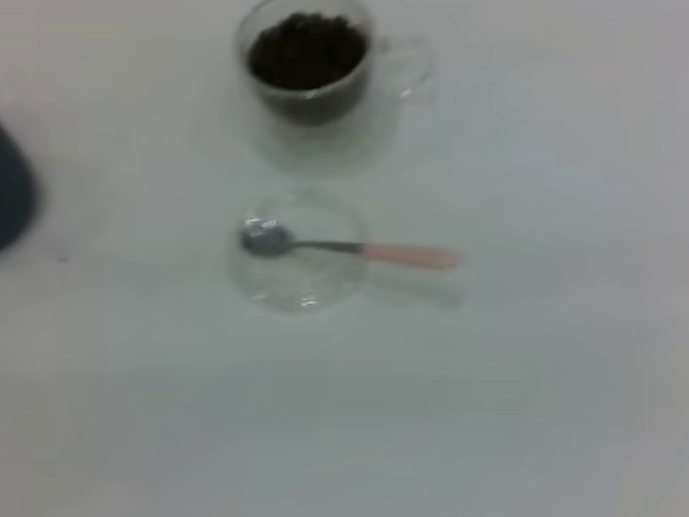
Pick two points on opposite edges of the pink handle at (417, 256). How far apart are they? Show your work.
True size ≈ 5.9 cm
Opposite edges: (363, 252), (461, 260)
Apparent size = √((461 − 363)² + (260 − 252)²) = 98 px
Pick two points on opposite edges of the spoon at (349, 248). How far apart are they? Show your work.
True size ≈ 13.8 cm
Opposite edges: (240, 235), (460, 262)
Apparent size = √((460 − 240)² + (262 − 235)²) = 222 px
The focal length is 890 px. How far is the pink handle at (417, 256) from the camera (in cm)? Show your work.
Depth = focal length × true size / apparent size = 890 × 5.9 / 98 = 53.6 cm
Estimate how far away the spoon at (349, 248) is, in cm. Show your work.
Depth = focal length × true size / apparent size = 890 × 13.8 / 222 = 55.3 cm
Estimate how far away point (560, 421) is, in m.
0.49
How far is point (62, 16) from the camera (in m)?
0.68
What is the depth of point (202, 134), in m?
0.61
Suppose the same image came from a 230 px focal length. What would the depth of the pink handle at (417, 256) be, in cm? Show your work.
Depth = focal length × true size / apparent size = 230 × 5.9 / 98 = 13.8 cm
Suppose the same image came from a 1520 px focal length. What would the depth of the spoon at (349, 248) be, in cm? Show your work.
Depth = focal length × true size / apparent size = 1520 × 13.8 / 222 = 94.5 cm
